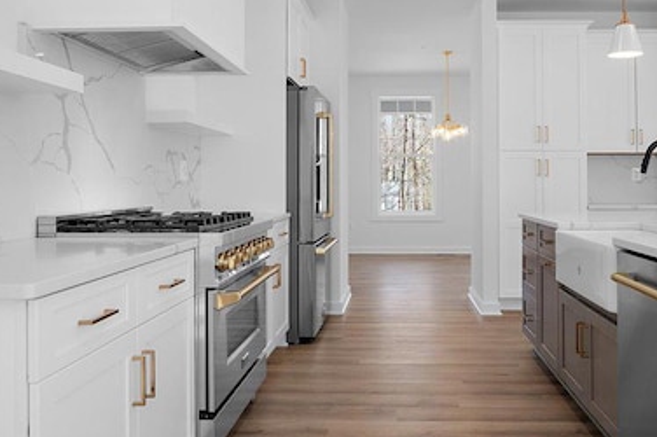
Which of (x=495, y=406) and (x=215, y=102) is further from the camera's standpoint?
(x=215, y=102)

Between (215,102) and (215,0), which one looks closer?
(215,0)

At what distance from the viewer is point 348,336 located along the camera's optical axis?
14.3ft

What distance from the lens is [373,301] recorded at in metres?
5.66

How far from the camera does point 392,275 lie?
731 centimetres

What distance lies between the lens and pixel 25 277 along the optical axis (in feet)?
4.38

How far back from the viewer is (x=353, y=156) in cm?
953

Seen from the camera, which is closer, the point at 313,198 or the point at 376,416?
the point at 376,416

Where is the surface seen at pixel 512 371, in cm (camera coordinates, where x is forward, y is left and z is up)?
(344, -106, -88)

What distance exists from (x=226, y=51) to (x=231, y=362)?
1.35m

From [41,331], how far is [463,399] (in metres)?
2.25

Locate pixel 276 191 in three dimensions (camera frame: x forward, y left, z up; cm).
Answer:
(409, 33, 18)

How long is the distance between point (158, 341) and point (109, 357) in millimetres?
323

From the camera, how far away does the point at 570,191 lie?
518cm

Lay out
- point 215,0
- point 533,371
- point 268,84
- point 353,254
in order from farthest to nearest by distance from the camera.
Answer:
point 353,254, point 268,84, point 533,371, point 215,0

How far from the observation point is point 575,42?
5137 mm

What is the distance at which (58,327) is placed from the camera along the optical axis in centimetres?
135

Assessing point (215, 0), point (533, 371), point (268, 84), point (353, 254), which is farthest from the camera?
point (353, 254)

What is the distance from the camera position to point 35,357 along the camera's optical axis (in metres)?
1.28

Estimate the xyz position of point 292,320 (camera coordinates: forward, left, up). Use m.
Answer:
(4.21, 0.23, -0.69)

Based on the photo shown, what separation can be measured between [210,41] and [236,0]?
20.1 inches

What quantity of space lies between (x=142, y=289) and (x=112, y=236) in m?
0.50

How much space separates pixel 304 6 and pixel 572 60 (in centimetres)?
240
